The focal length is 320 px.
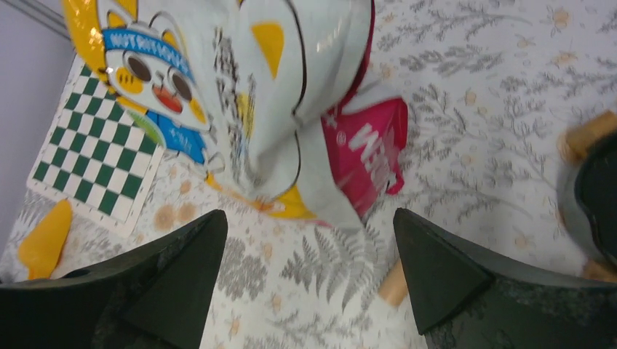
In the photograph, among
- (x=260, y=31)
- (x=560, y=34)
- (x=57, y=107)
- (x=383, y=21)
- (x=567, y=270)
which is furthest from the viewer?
(x=57, y=107)

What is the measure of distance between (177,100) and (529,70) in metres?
0.335

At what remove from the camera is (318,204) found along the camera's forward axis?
0.232 meters

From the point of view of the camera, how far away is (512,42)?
0.327 m

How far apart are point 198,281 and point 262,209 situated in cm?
14.5

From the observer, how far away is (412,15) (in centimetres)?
38.0

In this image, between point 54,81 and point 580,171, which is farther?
point 54,81

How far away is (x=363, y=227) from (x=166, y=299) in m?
0.268

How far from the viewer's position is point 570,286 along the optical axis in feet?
0.192

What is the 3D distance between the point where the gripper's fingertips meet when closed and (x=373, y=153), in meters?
0.093

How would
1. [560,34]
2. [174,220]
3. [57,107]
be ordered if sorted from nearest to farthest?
[560,34]
[174,220]
[57,107]

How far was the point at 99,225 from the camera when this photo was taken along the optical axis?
501 millimetres

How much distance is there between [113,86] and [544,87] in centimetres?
39.9

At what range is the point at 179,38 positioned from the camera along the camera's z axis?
0.193 m

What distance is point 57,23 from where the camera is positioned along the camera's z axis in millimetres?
691

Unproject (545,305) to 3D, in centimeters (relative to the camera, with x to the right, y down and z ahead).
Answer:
(4.0, 2.2, 5.4)

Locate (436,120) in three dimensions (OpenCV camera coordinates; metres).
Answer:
(0.134, -0.062, 0.338)

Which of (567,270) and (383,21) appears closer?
(567,270)

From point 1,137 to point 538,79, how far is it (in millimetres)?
918

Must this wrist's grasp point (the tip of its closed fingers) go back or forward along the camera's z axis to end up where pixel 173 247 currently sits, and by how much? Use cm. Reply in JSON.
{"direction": "back", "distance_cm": 5.3}

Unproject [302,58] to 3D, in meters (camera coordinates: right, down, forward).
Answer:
(-0.004, -0.047, 0.123)

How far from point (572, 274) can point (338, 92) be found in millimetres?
270

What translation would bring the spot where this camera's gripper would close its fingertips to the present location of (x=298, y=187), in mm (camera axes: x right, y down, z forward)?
(-8, -11, 68)

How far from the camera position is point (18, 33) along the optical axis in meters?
0.644

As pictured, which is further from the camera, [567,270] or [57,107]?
[57,107]

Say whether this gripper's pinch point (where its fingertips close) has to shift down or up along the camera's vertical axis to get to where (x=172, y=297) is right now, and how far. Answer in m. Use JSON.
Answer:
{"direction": "down", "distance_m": 0.018}

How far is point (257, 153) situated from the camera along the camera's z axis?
0.566ft
